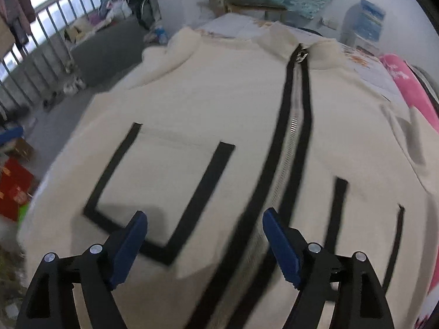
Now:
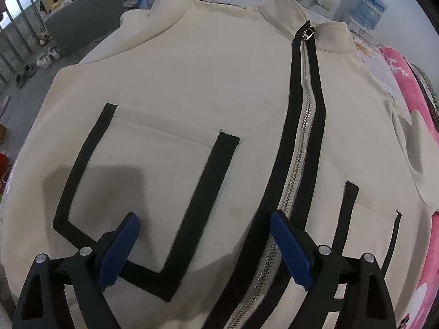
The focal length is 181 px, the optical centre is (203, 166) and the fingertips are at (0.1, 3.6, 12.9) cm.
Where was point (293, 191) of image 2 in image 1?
[282, 187]
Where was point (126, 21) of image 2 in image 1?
[148, 57]
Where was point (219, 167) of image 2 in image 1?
[217, 169]
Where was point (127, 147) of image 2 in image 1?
[147, 156]
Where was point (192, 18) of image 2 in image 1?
[202, 53]
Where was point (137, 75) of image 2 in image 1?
[158, 101]
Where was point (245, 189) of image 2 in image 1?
[237, 186]
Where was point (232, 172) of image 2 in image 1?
[227, 174]
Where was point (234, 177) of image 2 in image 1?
[228, 177]
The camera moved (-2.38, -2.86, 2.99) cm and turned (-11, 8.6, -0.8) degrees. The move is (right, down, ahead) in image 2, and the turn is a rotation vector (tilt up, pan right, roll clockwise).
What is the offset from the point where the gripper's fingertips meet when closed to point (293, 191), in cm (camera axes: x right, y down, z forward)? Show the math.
Match in image 1: (282, 187)
Lens distortion: too large to triangulate
Estimated depth ≈ 12.6 cm
Right of the camera ≈ 7.0 cm
Down from the camera ≈ 1.9 cm
From the fingertips = (right, down, depth) - fingertips = (7.0, 1.9, 12.6) - (0.1, 3.6, 12.9) = (6.9, -1.7, -0.3) cm
Between the fingers? no
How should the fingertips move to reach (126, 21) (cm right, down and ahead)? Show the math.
Match in image 1: (148, 57)
Lens distortion: too large to triangulate
Estimated depth ≈ 16.8 cm
Right of the camera ≈ -10.3 cm
Down from the camera ≈ -19.5 cm
From the fingertips = (right, down, depth) - fingertips = (-10.3, -19.5, 16.8) - (0.1, 3.6, 12.9) = (-10.4, -23.1, 3.9) cm
Between the fingers? no
